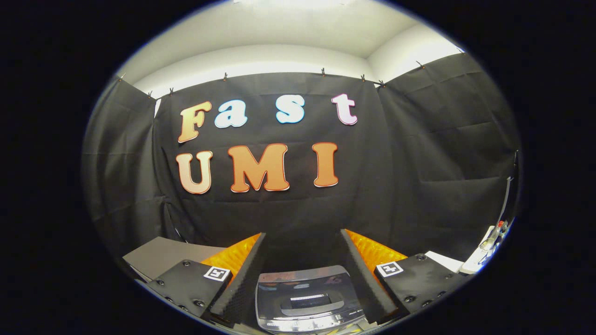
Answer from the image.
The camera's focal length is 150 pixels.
Question: Does the surface at (374, 109) lie beyond 20 inches of the camera?
Answer: yes

Question: Could you check which is nearer to the camera, the surface at (274, 64) or the surface at (232, 148)? Reply in plain English.
Answer: The surface at (232, 148) is nearer.

Question: Let me know the depth of the surface at (292, 206). (in inches) Reply in plain English.
Answer: Estimated at 36 inches.

Question: what is distance of the surface at (262, 126) to the camera
(in inches) Reply in plain English.
Answer: Somewhere near 34 inches.

Question: Distance of the surface at (192, 176) from the lens, in inches? Reply in plain English.
Answer: Looks like 32 inches.

